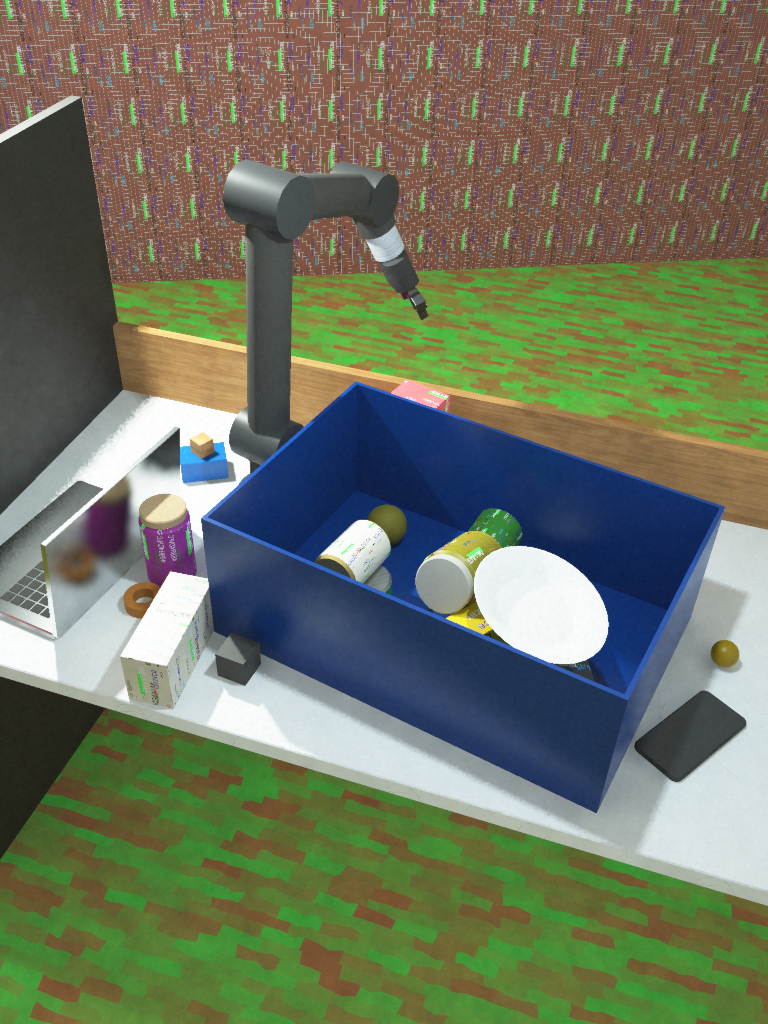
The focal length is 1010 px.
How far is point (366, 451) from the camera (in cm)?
168.9
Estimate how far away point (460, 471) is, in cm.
160.7
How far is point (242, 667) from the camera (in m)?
1.393
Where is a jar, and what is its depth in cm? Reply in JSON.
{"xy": [453, 572], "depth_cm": 131.8}
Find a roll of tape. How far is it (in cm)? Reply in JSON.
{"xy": [137, 594], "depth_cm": 153.6}
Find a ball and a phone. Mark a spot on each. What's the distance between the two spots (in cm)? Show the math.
Ball: at (725, 653), depth ≈ 144.0 cm
Phone: at (690, 735), depth ≈ 136.0 cm
Difference in the image plane ≈ 12.4 cm
Depth difference = 144.0 - 136.0 = 8.0 cm
Total distance = √(difference in the image plane² + depth difference²) = √(12.4² + 8.0²) = 14.8 cm
